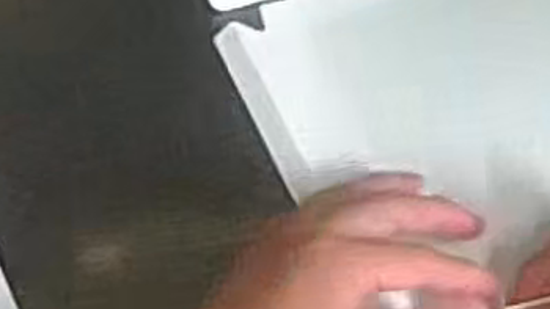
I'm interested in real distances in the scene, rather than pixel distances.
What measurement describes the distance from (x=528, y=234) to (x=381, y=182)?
7.7 cm

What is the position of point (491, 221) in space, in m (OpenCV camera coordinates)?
(0.104, 0.033, 0.532)

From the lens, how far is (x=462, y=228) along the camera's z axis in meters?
0.508

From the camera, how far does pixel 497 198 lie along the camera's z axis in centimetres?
54.4

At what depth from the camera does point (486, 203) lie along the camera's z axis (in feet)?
1.776

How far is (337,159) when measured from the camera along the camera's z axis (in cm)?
55.4

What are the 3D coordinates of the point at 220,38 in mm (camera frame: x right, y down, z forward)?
(-28, -61, 591)

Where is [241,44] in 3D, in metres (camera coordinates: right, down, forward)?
(-0.017, -0.057, 0.589)

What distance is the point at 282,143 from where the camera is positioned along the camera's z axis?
554mm

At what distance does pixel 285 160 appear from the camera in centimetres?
54.6

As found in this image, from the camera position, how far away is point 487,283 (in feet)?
1.600

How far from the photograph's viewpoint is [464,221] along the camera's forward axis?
0.510m

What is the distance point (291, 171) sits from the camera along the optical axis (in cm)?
54.3
